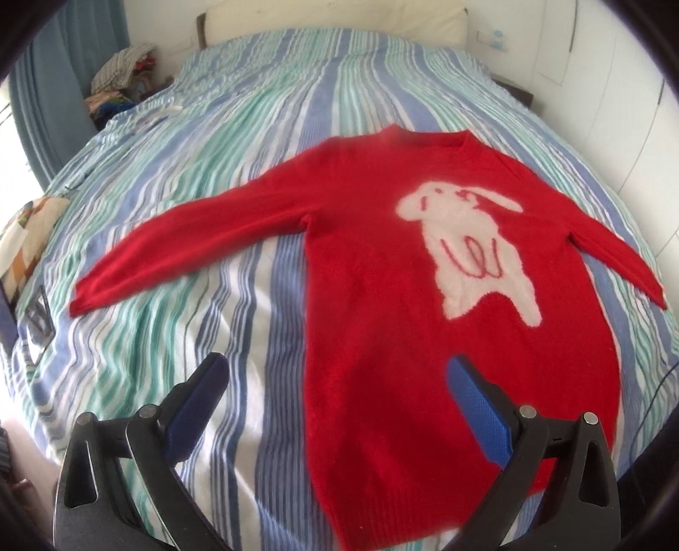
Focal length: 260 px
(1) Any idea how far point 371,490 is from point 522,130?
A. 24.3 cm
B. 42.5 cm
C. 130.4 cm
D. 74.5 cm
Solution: D
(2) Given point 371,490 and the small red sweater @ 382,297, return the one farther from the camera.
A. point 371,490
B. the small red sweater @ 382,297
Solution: B
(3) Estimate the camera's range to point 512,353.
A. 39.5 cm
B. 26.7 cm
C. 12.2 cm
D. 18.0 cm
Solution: D
